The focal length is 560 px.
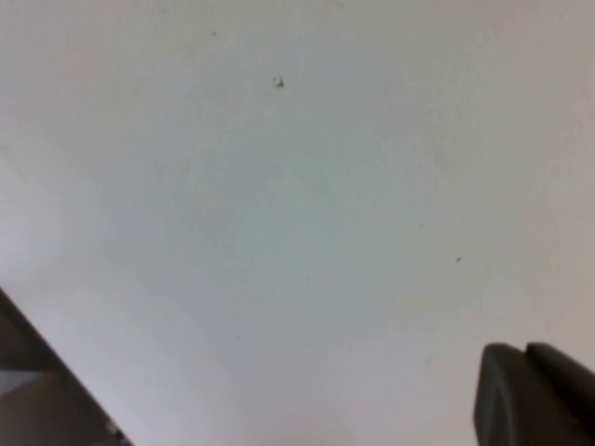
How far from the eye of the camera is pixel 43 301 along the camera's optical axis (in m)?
0.343

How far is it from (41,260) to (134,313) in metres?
0.066

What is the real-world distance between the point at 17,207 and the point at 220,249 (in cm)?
12.8

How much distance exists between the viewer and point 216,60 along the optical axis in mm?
324

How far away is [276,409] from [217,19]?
230 mm

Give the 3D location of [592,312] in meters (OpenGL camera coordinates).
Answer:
(0.164, -0.041, -0.308)

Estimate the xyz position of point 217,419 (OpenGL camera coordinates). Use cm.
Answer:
(-4.5, -10.9, -33.6)

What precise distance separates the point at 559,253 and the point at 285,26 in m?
0.197

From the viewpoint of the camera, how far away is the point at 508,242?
311mm

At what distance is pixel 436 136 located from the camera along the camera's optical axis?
1.023 feet

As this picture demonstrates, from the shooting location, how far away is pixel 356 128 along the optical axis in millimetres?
316

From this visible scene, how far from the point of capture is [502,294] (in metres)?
0.313

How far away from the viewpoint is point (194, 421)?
1.107 ft

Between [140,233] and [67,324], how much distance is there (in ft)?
0.239

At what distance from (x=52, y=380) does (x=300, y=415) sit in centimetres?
15.7

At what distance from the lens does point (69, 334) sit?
0.343 metres

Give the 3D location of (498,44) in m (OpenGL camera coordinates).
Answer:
(0.112, 0.105, -0.306)

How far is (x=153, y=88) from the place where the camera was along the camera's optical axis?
32.9 cm
